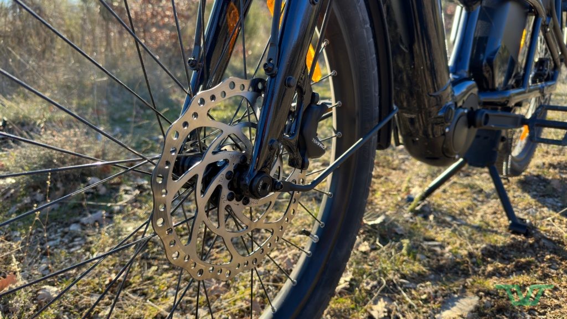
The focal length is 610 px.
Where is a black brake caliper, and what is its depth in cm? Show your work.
Position in the image: (310, 133)
Opposite edges: (305, 167), (314, 104)
Apparent size = √((314 - 305)² + (167 - 104)²) = 64 px
Physical size ≈ 6.3 cm
Distance from the camera = focal length × physical size / apparent size = 610 × 6.3 / 64 = 60.0 cm
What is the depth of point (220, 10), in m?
0.570
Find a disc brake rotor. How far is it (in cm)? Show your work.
Position in the image: (216, 188)
Opposite edges: (216, 86), (217, 278)
Apparent size = √((217 - 216)² + (278 - 86)²) = 192 px
Physical size ≈ 17.1 cm
Distance from the camera = focal length × physical size / apparent size = 610 × 17.1 / 192 = 54.3 cm
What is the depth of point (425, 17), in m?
0.713
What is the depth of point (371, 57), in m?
0.653
